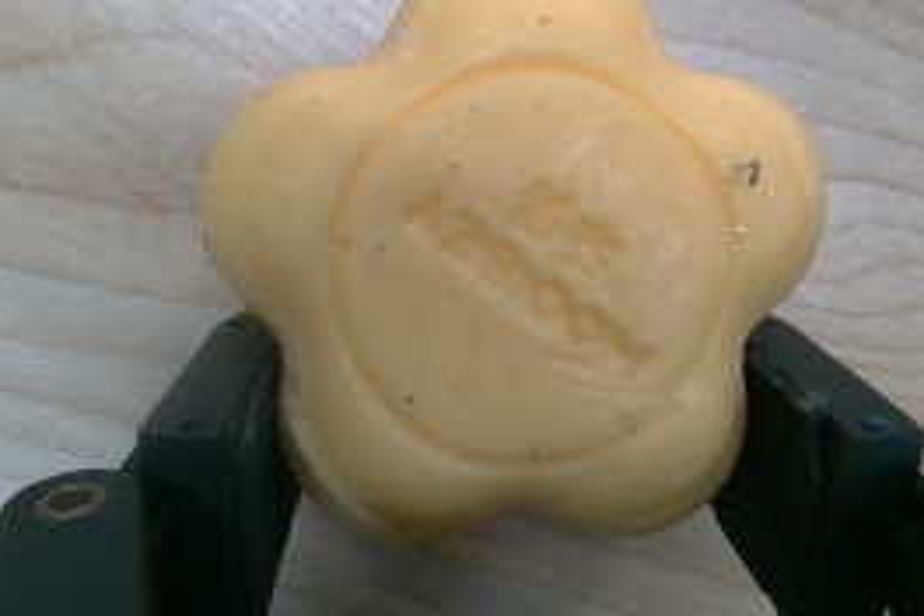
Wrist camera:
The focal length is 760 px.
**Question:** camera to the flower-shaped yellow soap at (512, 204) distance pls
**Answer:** I'd say 2.6 inches.

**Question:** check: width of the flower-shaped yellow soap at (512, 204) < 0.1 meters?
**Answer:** Yes.

